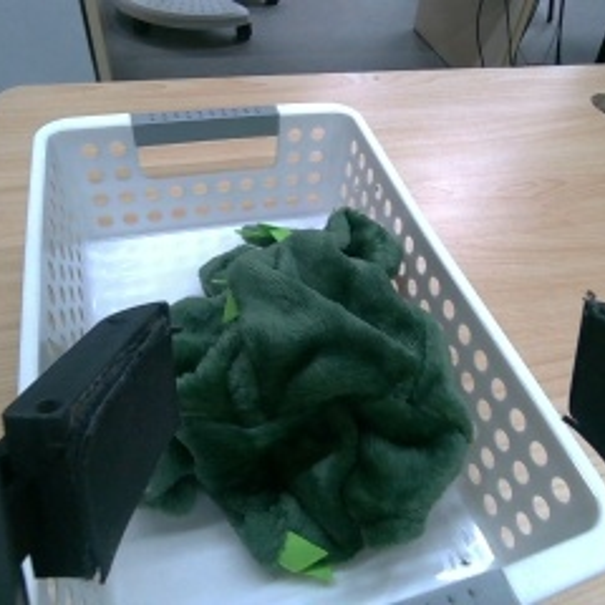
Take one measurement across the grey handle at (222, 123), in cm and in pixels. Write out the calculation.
True size ≈ 7.7 cm
Opposite edges: (135, 130), (278, 120)
Size in pixels = √((278 − 135)² + (130 − 120)²) = 143 px
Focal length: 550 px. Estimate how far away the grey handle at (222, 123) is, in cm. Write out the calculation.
Distance = focal length × true size / size in pixels = 550 × 7.7 / 143 = 29.6 cm
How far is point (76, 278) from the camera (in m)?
0.277
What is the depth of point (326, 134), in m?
0.320
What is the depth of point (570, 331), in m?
0.321
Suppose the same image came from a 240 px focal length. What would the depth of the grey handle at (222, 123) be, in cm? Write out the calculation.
Distance = focal length × true size / size in pixels = 240 × 7.7 / 143 = 12.9 cm
